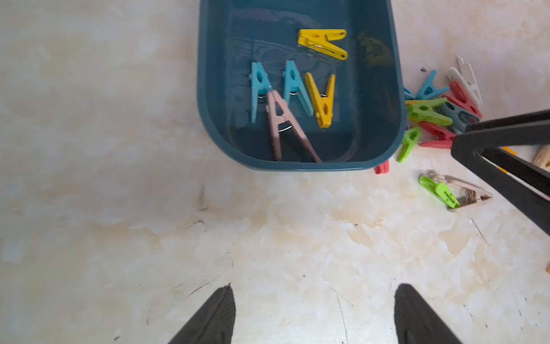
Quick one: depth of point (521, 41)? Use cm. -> Approx. 33.1 centimeters.
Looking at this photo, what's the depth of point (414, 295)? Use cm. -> Approx. 8.2 centimeters.
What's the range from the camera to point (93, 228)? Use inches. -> Approx. 8.3 inches.
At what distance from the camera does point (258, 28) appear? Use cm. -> Approx. 26.0 centimeters.
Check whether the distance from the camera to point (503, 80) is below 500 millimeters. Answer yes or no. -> Yes.
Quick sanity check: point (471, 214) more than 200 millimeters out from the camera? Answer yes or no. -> Yes.
